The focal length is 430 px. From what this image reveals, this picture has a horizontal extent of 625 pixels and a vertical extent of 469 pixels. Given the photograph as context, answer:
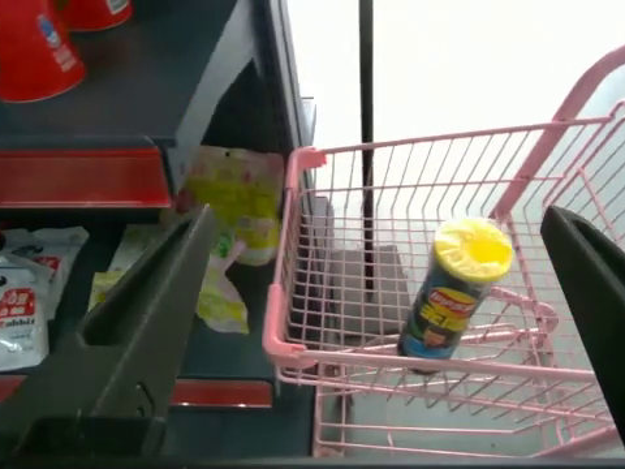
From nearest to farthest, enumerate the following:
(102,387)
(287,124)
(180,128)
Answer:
(102,387)
(180,128)
(287,124)

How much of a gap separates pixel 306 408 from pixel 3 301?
1.805ft

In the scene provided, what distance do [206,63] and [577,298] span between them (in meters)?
0.314

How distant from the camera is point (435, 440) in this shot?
0.914m

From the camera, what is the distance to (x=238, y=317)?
591 mm

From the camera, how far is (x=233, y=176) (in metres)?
0.614

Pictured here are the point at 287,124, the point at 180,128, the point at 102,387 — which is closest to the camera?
the point at 102,387

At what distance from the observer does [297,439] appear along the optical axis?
83.9 centimetres

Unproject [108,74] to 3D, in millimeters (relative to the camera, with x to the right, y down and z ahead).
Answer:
(-153, -121, 334)

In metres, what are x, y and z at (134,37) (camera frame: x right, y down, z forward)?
(-0.152, -0.169, 0.377)

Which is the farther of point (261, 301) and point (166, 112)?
point (261, 301)

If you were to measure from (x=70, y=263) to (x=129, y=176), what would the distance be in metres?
0.515

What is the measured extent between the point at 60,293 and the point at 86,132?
1.601 feet

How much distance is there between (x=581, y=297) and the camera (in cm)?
9.7

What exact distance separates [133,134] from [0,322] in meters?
0.487

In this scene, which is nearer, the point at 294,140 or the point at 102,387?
the point at 102,387

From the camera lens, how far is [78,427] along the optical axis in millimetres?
63

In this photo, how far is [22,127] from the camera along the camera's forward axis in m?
0.296

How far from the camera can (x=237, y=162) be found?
60.1cm

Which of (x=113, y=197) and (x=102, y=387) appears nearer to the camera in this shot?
(x=102, y=387)

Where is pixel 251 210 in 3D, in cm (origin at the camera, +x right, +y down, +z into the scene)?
(-8.7, -3.5, 63.4)

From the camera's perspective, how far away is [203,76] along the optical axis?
1.062 feet

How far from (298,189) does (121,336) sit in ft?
1.591
